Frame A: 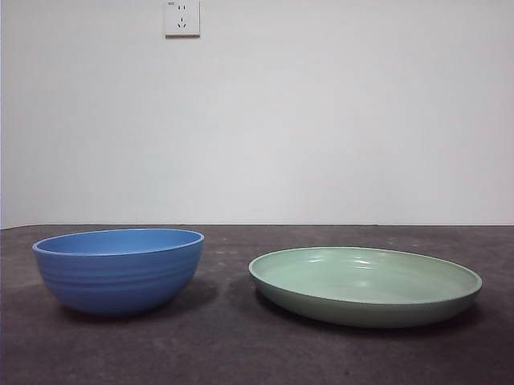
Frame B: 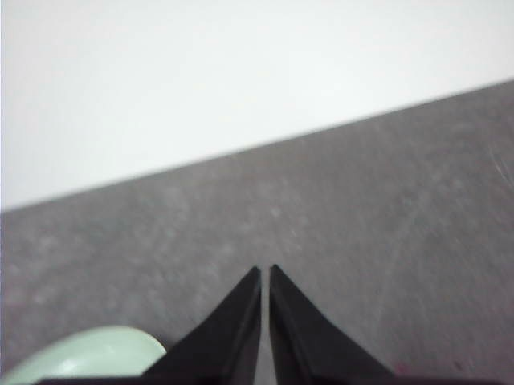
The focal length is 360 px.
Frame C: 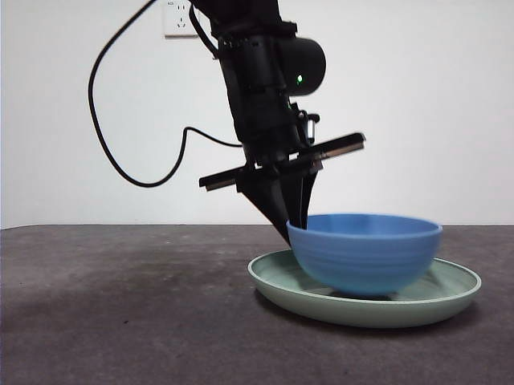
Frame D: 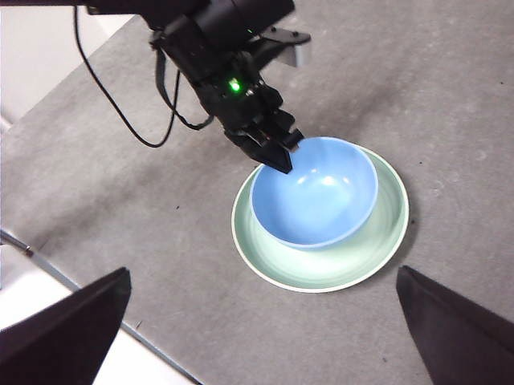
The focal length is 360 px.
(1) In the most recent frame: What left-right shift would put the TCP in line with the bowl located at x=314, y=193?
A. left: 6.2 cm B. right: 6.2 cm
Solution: B.
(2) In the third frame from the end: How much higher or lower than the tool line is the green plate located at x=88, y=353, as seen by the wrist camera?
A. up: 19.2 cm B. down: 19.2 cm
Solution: B.
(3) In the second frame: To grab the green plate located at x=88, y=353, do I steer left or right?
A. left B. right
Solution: A.
